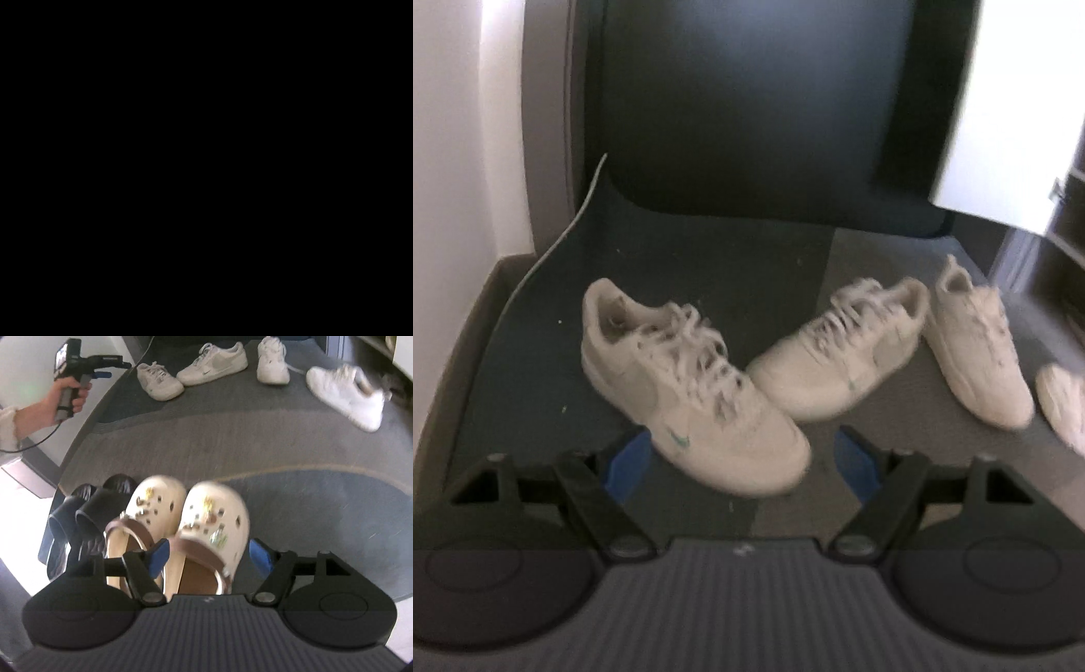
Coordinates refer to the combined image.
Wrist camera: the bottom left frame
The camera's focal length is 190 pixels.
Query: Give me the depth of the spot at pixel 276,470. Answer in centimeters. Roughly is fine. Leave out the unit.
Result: 39
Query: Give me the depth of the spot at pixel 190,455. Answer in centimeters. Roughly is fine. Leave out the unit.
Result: 46
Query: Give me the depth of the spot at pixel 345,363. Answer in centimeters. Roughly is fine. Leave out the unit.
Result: 56
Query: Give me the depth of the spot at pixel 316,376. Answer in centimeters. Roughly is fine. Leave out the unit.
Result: 44
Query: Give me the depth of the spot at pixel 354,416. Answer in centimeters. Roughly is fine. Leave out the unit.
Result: 36
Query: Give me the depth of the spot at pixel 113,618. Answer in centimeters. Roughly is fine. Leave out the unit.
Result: 4
